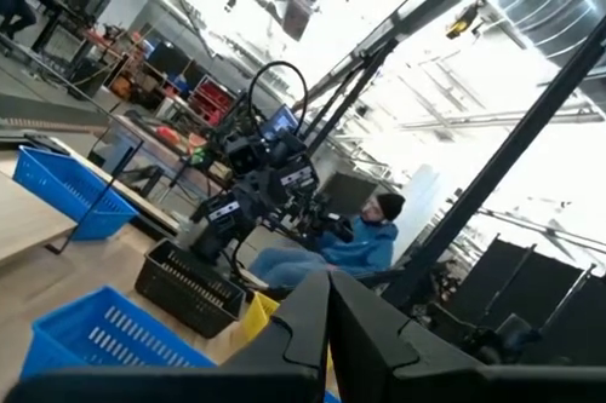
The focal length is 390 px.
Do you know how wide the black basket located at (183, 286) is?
Around 145 mm, I'd say.
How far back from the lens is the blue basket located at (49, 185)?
It's 523 mm away.
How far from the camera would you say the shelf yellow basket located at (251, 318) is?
655 mm or so.
